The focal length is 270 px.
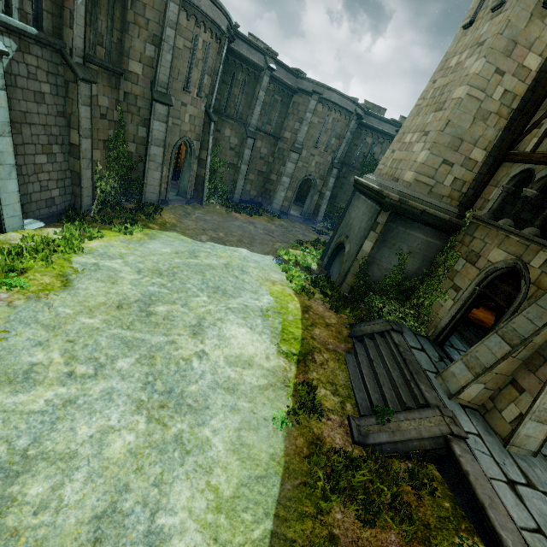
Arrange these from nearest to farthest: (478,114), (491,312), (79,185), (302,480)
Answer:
(302,480) < (478,114) < (79,185) < (491,312)

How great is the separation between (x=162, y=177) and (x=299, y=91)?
1366cm

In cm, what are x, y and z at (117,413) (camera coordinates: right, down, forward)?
(-298, 267, 522)

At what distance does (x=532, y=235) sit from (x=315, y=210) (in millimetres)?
19246

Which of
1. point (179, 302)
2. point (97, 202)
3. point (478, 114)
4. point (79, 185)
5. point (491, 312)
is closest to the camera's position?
point (179, 302)

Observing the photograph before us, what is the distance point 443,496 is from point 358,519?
207 cm

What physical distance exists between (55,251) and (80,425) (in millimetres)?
5650

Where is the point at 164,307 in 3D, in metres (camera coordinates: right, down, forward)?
(-3.10, 0.96, 7.78)

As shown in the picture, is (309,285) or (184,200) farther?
(184,200)

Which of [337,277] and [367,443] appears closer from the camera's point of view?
[367,443]

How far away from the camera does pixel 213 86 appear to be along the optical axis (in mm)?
16172

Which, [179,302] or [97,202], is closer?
[179,302]

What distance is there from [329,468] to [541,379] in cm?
520

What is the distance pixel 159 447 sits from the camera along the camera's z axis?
4.99 meters

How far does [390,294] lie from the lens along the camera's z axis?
11656mm

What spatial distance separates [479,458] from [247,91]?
22308 millimetres

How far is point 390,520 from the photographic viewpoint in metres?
5.01

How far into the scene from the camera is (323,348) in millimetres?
8984

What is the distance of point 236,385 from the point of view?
6711 mm

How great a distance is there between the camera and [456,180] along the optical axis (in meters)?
10.0

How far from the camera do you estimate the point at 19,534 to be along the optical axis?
3.55 m

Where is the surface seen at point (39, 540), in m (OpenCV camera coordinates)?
(-3.05, 3.49, 3.57)

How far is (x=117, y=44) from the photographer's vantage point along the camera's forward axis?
11.9 meters
